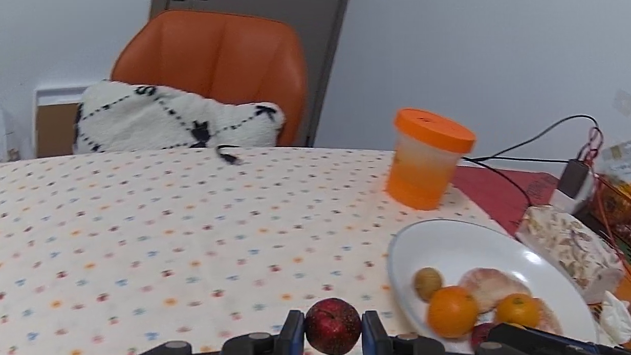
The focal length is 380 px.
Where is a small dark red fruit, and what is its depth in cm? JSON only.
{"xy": [332, 327], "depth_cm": 14.8}
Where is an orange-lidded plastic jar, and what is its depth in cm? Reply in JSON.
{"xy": [427, 157], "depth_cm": 43.5}
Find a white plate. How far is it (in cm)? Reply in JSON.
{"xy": [461, 240], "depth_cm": 37.4}
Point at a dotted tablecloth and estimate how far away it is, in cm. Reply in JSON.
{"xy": [134, 246], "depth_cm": 29.3}
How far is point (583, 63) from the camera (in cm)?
74.1
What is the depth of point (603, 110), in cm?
72.1
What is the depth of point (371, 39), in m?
1.48
